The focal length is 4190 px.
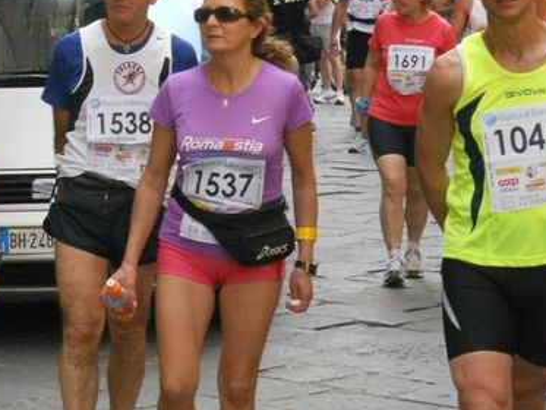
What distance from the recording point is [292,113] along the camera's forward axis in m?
11.9

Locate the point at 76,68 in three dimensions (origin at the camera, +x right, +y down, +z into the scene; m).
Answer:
(-0.62, -0.44, 13.32)

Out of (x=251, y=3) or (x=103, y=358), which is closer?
(x=251, y=3)

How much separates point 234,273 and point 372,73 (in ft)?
33.4

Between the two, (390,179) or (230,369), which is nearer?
(230,369)

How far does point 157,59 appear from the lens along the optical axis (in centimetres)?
1333

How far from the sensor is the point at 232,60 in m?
11.8

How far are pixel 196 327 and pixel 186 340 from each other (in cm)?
9

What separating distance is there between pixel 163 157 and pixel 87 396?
1178mm

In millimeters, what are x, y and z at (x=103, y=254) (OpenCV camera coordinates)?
(-536, 155, 13203)

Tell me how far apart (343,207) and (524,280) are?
18.2 metres

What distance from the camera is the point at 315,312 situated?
2016 centimetres

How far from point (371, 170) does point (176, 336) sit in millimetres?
22270

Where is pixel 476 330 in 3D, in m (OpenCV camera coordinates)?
(0.51, 0.32, 10.59)

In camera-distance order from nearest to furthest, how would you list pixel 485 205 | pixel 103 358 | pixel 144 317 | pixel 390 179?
pixel 485 205, pixel 144 317, pixel 103 358, pixel 390 179

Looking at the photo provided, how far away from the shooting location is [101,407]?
15.8 m

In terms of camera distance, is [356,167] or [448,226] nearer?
[448,226]

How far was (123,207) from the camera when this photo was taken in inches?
520

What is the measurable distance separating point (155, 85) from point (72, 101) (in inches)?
11.0

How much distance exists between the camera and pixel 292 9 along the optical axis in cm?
3839

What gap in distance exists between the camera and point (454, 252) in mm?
10848

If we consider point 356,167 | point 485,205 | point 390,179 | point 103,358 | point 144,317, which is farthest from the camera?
point 356,167

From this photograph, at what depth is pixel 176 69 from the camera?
1335 centimetres
